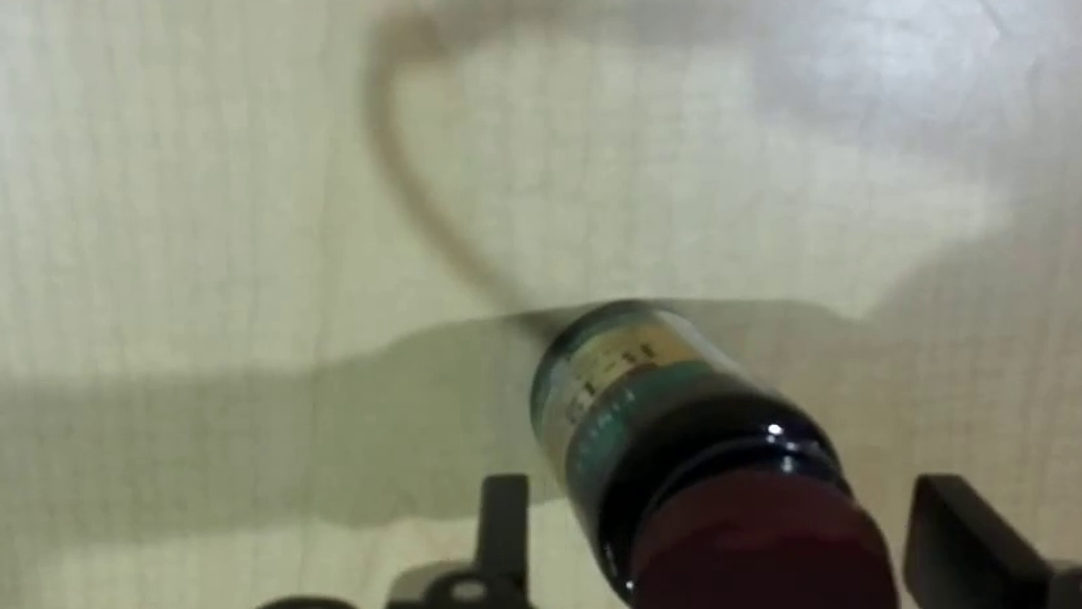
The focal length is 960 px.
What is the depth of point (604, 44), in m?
0.20
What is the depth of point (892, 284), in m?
0.23
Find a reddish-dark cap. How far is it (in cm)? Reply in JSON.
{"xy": [763, 580], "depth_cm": 14.8}
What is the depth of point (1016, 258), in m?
0.24
